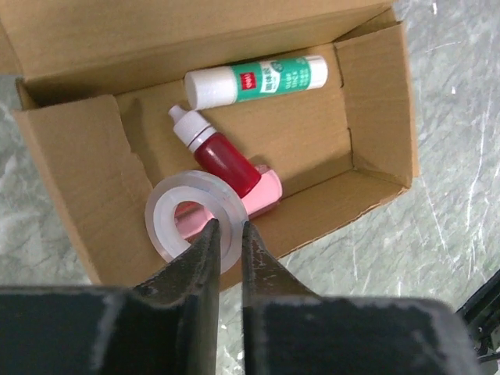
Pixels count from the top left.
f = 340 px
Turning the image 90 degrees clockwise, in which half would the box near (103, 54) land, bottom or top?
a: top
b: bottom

a: top

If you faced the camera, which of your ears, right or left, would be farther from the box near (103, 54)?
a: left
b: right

a: left

